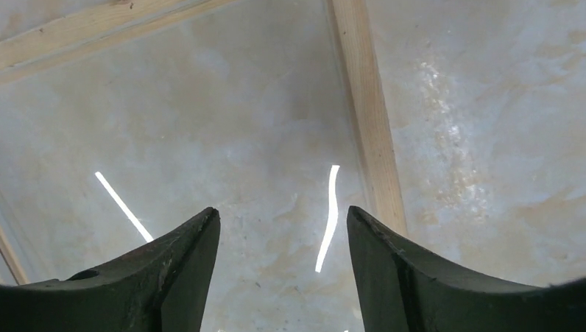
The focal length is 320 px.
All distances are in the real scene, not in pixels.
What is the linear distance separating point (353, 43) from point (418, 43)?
0.112 feet

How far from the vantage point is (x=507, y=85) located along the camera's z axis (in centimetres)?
16.7

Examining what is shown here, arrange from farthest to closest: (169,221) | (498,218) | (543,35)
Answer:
(169,221) > (498,218) > (543,35)

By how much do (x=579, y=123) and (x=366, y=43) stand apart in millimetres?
119

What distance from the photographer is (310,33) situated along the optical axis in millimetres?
180

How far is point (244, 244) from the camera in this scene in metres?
0.227

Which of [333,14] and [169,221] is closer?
[333,14]

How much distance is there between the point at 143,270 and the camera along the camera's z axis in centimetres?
7.5

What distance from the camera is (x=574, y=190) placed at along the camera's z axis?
0.175 metres

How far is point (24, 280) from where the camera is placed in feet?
0.933

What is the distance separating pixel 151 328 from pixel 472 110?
0.180 meters

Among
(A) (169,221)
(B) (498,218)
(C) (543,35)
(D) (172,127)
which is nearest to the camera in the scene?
(C) (543,35)

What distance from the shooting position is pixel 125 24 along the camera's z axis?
0.199 m

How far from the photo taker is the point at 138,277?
70 millimetres

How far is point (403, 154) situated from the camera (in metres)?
0.188

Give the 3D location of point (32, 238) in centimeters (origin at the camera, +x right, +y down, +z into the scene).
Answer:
(-22.3, 6.2, 26.8)

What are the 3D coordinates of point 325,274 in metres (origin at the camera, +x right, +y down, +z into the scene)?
(0.022, 0.075, 0.221)

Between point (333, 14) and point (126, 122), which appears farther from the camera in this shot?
point (126, 122)

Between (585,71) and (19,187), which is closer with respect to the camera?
(585,71)

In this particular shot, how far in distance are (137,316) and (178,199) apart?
166mm

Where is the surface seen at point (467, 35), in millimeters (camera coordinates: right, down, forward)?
(91, -68, 165)

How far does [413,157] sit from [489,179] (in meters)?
0.045

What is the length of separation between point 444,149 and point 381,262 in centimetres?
11.0
